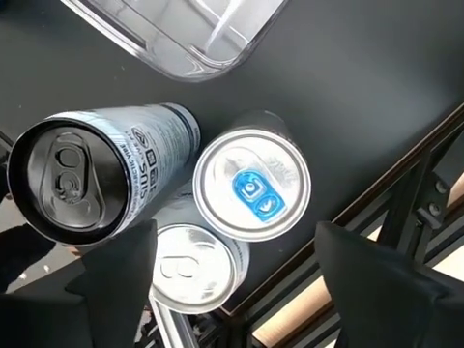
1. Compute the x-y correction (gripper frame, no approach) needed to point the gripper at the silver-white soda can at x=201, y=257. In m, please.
Left by 0.014 meters, down by 0.046 meters
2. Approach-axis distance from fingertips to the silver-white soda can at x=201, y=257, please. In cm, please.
4.8 centimeters
